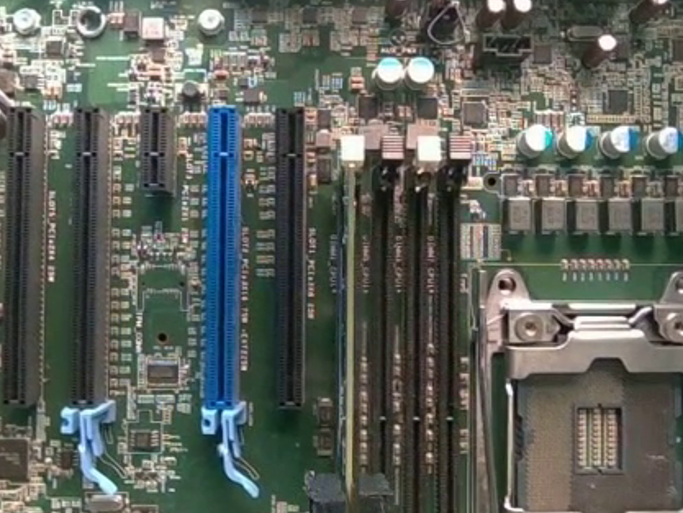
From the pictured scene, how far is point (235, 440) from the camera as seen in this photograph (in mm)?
192

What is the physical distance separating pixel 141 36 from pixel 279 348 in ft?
0.356

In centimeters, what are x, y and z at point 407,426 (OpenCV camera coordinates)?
(2.0, 5.3, 20.2)

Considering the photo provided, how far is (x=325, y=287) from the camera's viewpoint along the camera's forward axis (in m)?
0.204

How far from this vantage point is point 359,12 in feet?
0.678

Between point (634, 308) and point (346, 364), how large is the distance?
0.092 m

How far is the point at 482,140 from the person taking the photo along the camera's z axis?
207mm

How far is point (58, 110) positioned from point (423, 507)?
0.557 feet

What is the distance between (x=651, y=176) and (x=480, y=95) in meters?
0.061

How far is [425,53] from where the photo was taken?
8.16 inches

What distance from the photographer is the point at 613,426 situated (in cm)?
20.5

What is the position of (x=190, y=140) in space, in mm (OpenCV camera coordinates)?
(-48, -37, 203)

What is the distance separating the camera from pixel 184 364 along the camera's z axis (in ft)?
0.661

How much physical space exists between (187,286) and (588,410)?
5.18 inches

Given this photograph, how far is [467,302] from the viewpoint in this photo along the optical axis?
20.6 cm

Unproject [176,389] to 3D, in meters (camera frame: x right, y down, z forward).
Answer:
(-0.052, 0.042, 0.201)

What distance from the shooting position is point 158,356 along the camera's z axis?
0.201 m

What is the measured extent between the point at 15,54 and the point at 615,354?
0.211m

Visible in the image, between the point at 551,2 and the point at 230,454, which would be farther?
the point at 551,2
